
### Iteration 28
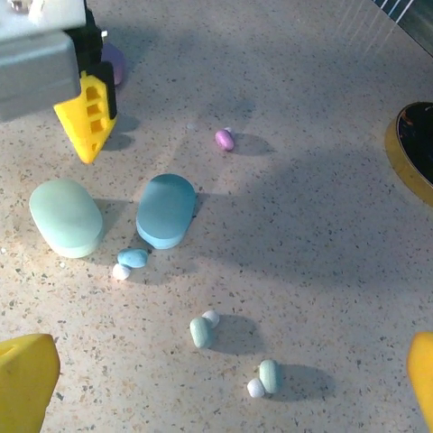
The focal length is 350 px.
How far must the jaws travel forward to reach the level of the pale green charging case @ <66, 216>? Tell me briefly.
0.151 m from the fingertips.
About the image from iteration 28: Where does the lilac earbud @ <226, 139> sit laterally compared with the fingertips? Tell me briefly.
About 0.003 m left.

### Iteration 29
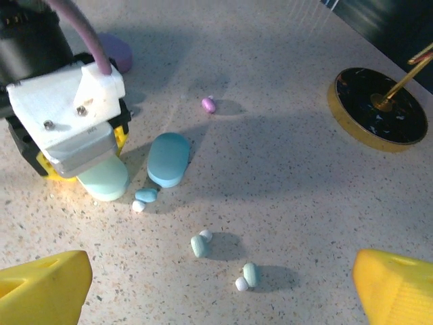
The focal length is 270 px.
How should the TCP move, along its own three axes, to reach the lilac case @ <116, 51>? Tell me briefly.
Roughly 0.130 m left, 0.054 m up and 0.294 m forward.
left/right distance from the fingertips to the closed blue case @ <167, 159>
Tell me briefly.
Around 0.053 m left.
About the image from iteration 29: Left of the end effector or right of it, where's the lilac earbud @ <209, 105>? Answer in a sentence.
For the lilac earbud @ <209, 105>, it's left.
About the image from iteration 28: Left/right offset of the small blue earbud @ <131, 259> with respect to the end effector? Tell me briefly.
Maybe 0.070 m left.

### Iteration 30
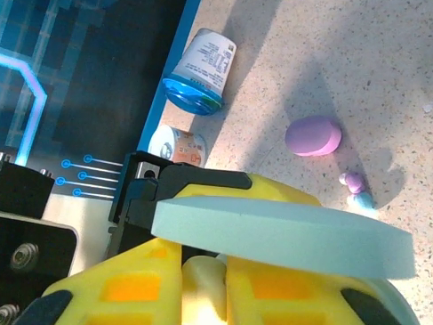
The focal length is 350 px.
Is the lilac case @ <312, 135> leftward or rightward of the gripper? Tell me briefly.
Right, no doubt.

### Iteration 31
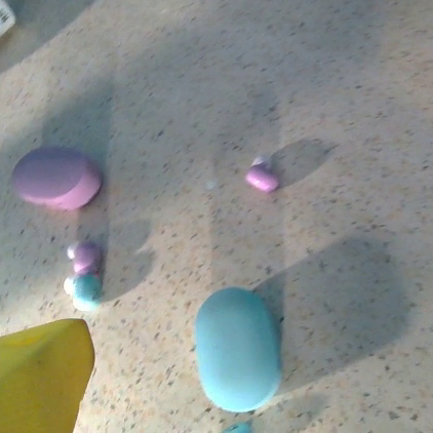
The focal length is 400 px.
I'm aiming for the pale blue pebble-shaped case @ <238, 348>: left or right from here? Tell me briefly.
Left.
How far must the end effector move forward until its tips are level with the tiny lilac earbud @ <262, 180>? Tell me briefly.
Approximately 0.160 m.

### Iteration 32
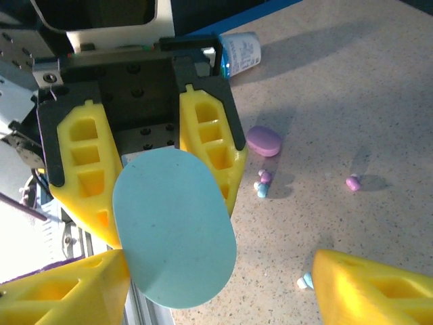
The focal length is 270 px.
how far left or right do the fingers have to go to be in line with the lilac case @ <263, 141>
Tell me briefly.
About 0.071 m right, I think.
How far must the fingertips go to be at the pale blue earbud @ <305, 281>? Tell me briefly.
0.271 m.

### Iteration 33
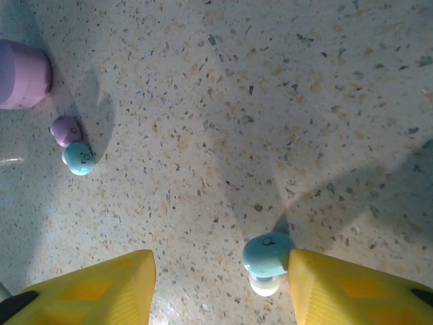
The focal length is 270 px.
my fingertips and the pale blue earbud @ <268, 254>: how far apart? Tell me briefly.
0.018 m from the fingertips.
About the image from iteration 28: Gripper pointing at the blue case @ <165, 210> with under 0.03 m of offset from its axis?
no
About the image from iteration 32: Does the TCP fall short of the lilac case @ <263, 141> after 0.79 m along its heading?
no
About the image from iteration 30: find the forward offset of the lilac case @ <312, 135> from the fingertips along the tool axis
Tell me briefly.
About 0.253 m along the axis.
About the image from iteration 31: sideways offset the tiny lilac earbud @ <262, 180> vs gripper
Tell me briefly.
About 0.009 m left, I think.
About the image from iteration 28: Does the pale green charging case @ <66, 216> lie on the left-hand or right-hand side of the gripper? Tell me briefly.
Left, that's it.
